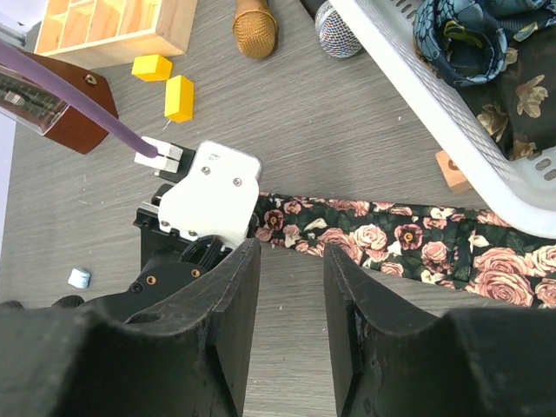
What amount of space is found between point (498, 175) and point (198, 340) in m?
0.190

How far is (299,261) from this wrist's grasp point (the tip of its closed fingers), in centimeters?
22.1

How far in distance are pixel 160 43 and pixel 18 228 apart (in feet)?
1.413

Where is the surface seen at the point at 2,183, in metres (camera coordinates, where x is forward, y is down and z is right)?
(0.737, -0.047, -0.526)

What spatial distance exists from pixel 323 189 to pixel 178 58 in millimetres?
300

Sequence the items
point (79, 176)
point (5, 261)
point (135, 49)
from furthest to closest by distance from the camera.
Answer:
1. point (5, 261)
2. point (79, 176)
3. point (135, 49)

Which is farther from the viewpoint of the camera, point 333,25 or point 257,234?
point 257,234

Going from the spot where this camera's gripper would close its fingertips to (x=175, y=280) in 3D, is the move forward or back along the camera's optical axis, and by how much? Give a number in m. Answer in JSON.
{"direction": "forward", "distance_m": 0.033}

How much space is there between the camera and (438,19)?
0.267 m

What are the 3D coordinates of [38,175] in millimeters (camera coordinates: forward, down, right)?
(668, -57, -415)

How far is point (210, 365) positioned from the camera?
7.0 cm

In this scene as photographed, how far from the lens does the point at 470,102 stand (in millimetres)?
291

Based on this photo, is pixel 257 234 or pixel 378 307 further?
pixel 257 234

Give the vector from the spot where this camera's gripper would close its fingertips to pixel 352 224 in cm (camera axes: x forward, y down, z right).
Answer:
(18.5, -0.3, 6.2)

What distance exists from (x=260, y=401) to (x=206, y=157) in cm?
25.9

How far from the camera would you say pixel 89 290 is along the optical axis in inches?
21.19

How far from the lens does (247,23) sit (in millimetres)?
398

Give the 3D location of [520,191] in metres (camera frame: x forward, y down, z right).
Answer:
(0.249, -0.012, 0.168)

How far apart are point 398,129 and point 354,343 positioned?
29.6cm

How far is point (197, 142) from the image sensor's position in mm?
470

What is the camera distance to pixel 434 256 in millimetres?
297

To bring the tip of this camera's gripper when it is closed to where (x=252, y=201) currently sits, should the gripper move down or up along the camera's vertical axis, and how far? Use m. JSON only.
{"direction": "up", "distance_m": 0.021}

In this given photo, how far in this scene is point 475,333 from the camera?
1.27 inches

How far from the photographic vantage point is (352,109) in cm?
36.3

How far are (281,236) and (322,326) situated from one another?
95 millimetres

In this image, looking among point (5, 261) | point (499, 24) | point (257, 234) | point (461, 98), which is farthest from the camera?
point (5, 261)

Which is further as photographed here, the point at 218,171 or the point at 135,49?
the point at 135,49
